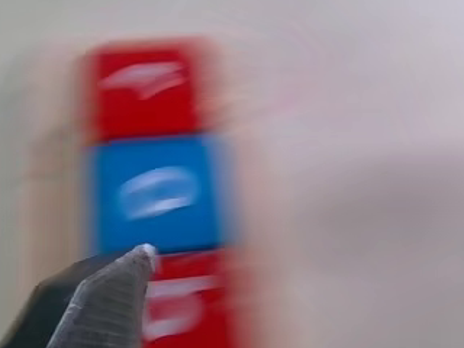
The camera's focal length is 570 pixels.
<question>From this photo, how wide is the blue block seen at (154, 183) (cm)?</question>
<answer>2.9 centimeters.</answer>
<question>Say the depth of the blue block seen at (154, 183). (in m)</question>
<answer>0.140 meters.</answer>
